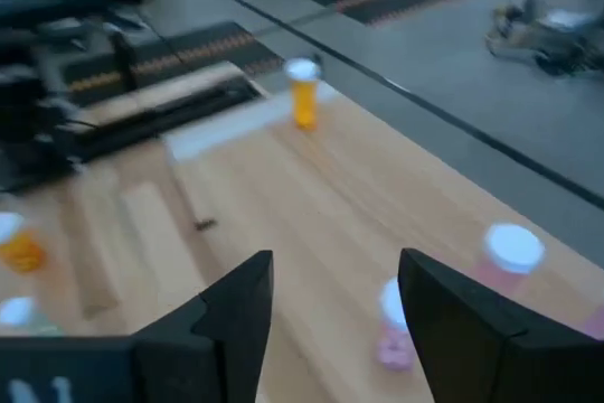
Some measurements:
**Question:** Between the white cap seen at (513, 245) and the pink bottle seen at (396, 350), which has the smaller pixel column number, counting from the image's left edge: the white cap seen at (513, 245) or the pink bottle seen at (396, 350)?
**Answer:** the pink bottle

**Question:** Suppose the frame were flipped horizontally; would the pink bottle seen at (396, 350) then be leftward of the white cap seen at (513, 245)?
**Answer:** no

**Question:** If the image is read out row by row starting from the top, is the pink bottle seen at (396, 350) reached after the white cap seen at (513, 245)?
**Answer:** yes

